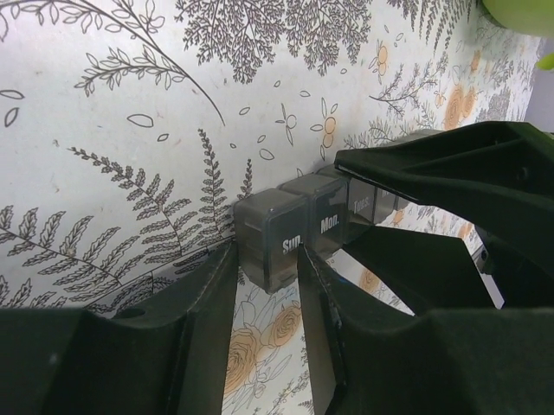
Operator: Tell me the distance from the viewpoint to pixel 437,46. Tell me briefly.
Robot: Maybe 9.8 inches.
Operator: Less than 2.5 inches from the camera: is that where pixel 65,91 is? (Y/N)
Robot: N
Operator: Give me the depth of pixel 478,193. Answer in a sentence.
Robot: I'd say 4.8 inches.
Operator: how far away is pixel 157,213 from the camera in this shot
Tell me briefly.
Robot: Roughly 4.8 inches.
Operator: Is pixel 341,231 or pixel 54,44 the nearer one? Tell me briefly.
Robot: Pixel 54,44.
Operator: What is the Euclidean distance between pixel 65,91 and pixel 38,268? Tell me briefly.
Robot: About 2.0 inches apart.
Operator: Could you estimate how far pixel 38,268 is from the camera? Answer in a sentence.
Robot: It's about 3.9 inches away.
